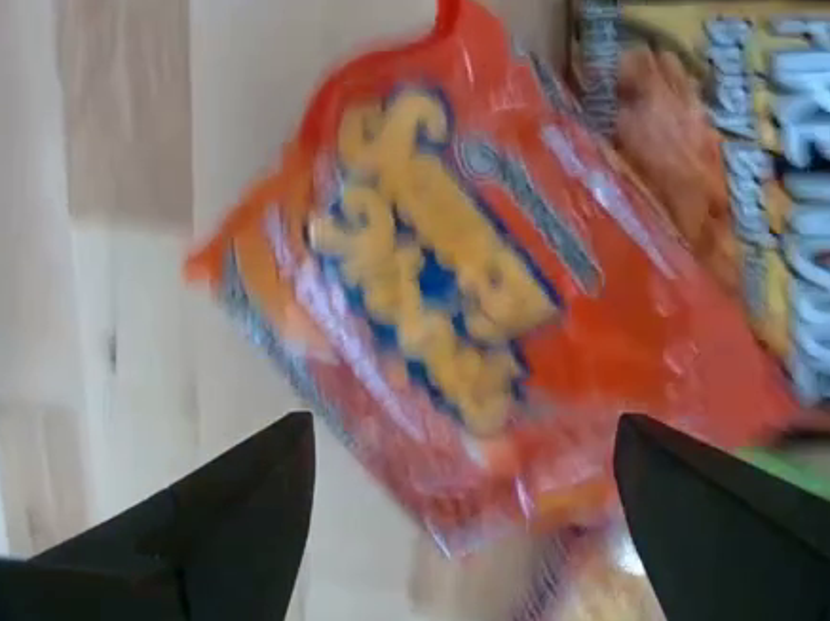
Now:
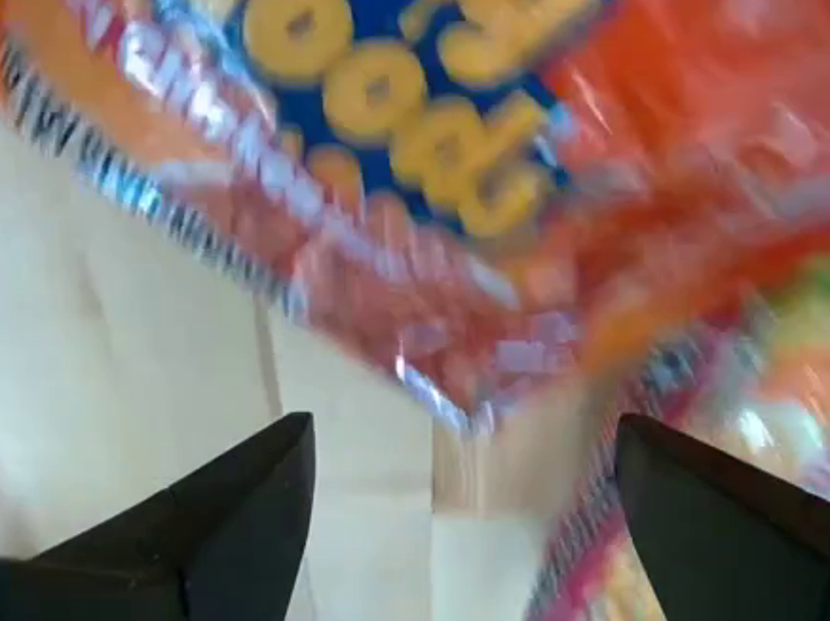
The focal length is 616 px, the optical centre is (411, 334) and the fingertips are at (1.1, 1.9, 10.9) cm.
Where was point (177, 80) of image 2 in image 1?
[322, 308]
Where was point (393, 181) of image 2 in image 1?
[427, 384]
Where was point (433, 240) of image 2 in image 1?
[444, 424]
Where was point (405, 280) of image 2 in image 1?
[424, 444]
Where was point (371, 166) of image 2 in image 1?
[414, 372]
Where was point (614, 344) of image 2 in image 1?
[544, 511]
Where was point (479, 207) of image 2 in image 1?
[474, 411]
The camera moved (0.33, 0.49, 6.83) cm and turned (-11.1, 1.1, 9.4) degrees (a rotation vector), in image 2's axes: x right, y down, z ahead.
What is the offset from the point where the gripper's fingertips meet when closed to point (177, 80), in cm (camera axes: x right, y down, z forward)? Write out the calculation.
In image 1: (322, 308)
Lens distortion: small
Without the rotation = (322, 308) rotated by (11.1, -1.1, -9.4) degrees = (294, 203)
Shift in y = 203 − 80 = 123 px
Pixels from centre = 203 − 334 = -131 px
Depth = (focal length × move down − pixels from centre × move ahead) ÷ shift = (616 × 0.49 − (-131) × 6.83) ÷ 123 = (301.84 − (-894.73)) ÷ 123 = 1196.57 ÷ 123 = 9.7 cm
Right of the camera = (x − centre x) × depth ÷ focal length = (177 − 411) × 9.7 ÷ 616 = -3.7 cm
Down from the camera = (y − centre y) × depth ÷ focal length = (80 − 334) × 9.7 ÷ 616 = -4.0 cm
From the fingertips = (right, down, depth) − fingertips = (-3.7, -4.0, 9.7) − (1.1, 1.9, 10.9) = (-4.8, -5.9, -1.2) cm
If I closed now, would that point be between the fingertips? no
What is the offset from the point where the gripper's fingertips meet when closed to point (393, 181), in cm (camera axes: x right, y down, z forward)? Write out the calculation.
In image 1: (427, 384)
Lens distortion: small
Without the rotation = (427, 384) rotated by (11.1, -1.1, -9.4) degrees = (413, 262)
Shift in y = 262 − 181 = 81 px
Pixels from centre = 262 − 334 = -72 px
Depth = (focal length × move down − pixels from centre × move ahead) ÷ shift = (616 × 0.49 − (-72) × 6.83) ÷ 81 = (301.84 − (-491.76)) ÷ 81 = 793.6 ÷ 81 = 9.8 cm
Right of the camera = (x − centre x) × depth ÷ focal length = (393 − 411) × 9.8 ÷ 616 = -0.3 cm
Down from the camera = (y − centre y) × depth ÷ focal length = (181 − 334) × 9.8 ÷ 616 = -2.4 cm
From the fingertips = (right, down, depth) − fingertips = (-0.3, -2.4, 9.8) − (1.1, 1.9, 10.9) = (-1.4, -4.3, -1.1) cm
If I closed now, would that point be between the fingertips? no
